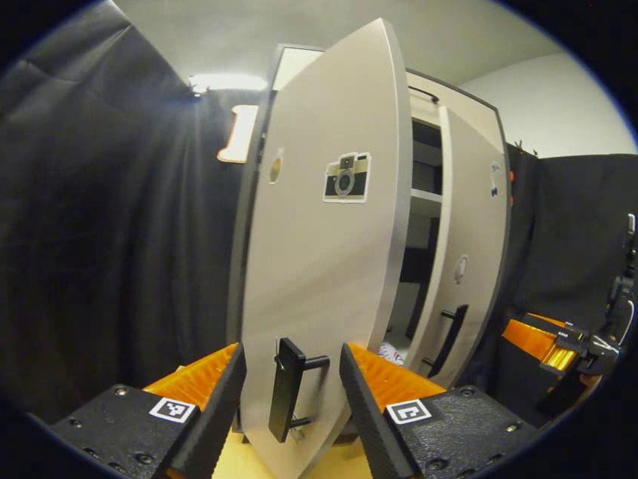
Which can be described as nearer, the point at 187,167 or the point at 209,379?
the point at 209,379

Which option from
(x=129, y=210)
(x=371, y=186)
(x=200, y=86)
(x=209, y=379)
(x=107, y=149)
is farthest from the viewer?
(x=200, y=86)

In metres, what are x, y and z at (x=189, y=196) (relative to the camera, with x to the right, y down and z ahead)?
(-0.470, -0.180, 0.775)

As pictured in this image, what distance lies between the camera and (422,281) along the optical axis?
679 millimetres

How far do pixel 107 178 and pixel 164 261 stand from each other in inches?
15.64

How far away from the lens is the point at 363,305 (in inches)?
5.25

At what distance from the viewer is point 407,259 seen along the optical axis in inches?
25.81

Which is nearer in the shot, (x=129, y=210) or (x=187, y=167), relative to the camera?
(x=129, y=210)

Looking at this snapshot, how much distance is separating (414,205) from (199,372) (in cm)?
51.9

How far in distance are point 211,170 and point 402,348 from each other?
92.9cm

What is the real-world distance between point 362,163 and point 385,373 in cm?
13.7

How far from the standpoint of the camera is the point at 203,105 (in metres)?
0.749

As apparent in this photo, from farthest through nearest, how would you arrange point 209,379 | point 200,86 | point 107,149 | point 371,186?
point 200,86 → point 107,149 → point 371,186 → point 209,379

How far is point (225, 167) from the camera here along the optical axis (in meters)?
0.811

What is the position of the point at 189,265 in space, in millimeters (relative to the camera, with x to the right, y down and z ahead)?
(-478, 109, 795)

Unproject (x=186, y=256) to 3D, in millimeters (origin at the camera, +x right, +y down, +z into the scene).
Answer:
(-481, 70, 780)

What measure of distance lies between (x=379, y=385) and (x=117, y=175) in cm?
71.6

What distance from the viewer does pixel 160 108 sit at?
53.4 centimetres

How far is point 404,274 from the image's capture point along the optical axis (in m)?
0.661

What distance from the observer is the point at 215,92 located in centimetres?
75.2

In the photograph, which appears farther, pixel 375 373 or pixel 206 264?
pixel 206 264

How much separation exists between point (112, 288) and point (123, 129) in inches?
19.78

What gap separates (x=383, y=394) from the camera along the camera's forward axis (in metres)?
0.082
